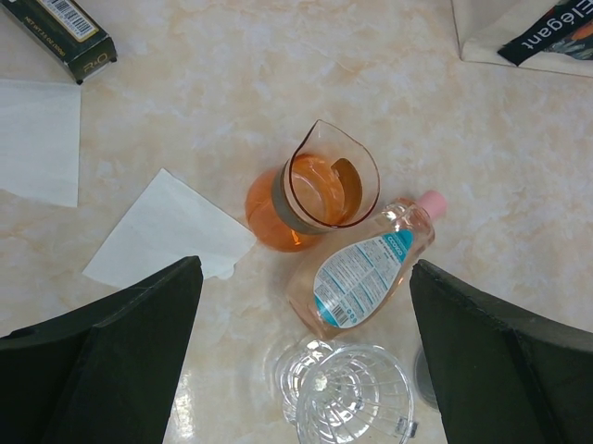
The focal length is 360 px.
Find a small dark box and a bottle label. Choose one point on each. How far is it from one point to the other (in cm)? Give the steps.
Small dark box: at (58, 23), depth ≈ 29.9 cm
Bottle label: at (355, 279), depth ≈ 33.9 cm
Gap in the image plane ≈ 33.5 cm
Depth gap = 33.9 − 29.9 = 4.0 cm
Straight-line distance = √(gap in the image plane² + depth gap²) = √(33.5² + 4.0²) = 33.7 cm
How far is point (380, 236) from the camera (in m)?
0.356
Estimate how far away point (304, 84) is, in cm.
41.2
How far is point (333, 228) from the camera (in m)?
0.258
